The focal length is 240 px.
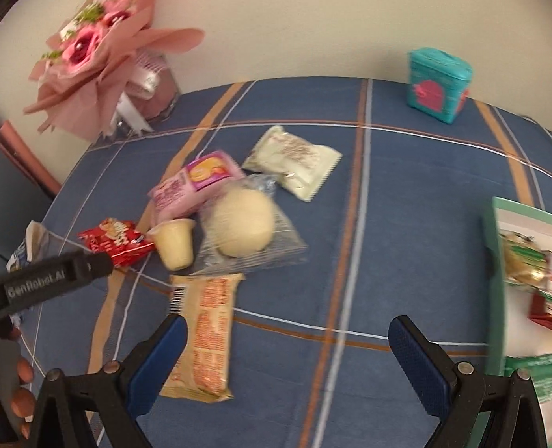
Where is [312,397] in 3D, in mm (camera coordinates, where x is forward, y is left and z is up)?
(135, -24, -120)

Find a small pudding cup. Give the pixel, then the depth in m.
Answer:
(174, 243), 0.198 m

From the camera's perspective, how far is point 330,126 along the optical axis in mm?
271

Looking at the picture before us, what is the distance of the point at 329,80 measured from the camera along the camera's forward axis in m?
0.347

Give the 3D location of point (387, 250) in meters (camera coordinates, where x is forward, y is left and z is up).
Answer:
(0.180, -0.090, -0.020)

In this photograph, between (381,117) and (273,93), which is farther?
(273,93)

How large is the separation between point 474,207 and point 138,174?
0.425 m

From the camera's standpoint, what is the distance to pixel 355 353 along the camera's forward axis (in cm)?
14.5

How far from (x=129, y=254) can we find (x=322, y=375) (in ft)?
0.665

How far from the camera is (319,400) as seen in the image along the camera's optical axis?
0.132 metres

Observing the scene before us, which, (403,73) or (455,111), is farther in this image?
(403,73)

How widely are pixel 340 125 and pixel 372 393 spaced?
0.907 ft

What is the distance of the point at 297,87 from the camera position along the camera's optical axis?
34.7 centimetres

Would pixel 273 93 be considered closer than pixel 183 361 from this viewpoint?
No

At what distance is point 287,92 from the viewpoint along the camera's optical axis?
342 mm

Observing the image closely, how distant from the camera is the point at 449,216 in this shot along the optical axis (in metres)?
0.180

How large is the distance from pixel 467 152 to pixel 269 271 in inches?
10.41

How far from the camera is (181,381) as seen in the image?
13.2 centimetres

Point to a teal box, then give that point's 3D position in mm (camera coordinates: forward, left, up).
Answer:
(437, 82), at (212, -195, 182)
